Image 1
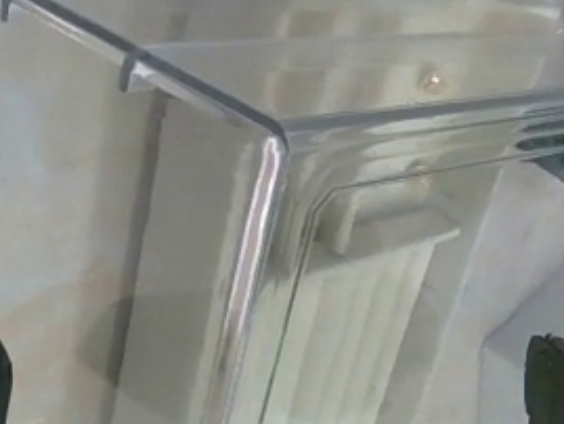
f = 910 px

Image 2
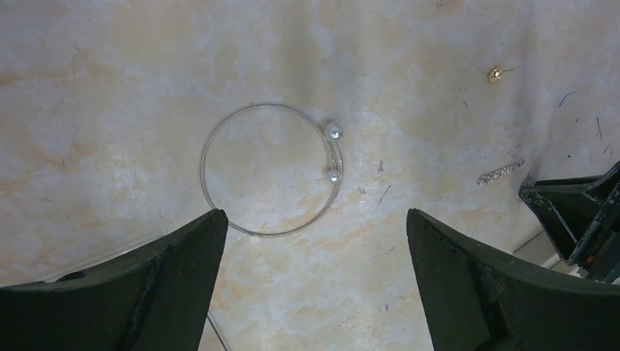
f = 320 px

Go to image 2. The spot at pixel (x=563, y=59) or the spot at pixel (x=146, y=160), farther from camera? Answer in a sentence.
Between the spot at pixel (x=563, y=59) and the spot at pixel (x=146, y=160), the greater distance from the camera belongs to the spot at pixel (x=563, y=59).
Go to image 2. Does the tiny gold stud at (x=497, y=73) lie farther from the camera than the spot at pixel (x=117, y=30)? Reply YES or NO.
YES
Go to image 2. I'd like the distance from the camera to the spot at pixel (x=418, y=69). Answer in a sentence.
The camera sees the spot at pixel (x=418, y=69) at a depth of 10 in.
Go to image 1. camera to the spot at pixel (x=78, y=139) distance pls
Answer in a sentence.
The distance between the lens and the spot at pixel (x=78, y=139) is 9 in.
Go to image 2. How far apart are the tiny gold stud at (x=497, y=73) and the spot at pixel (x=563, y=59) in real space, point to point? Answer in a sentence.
The straight-line distance between the tiny gold stud at (x=497, y=73) and the spot at pixel (x=563, y=59) is 3 in.
